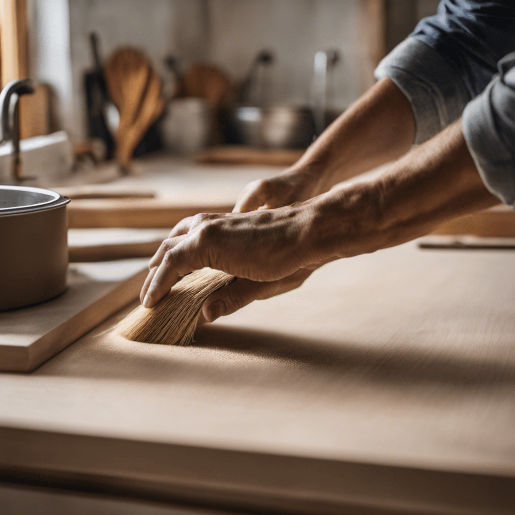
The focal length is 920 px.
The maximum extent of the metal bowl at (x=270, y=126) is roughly 23 cm.
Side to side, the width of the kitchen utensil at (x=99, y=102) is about 6 cm.
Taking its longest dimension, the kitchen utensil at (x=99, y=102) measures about 29 cm.
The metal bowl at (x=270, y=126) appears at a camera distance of 238 cm.
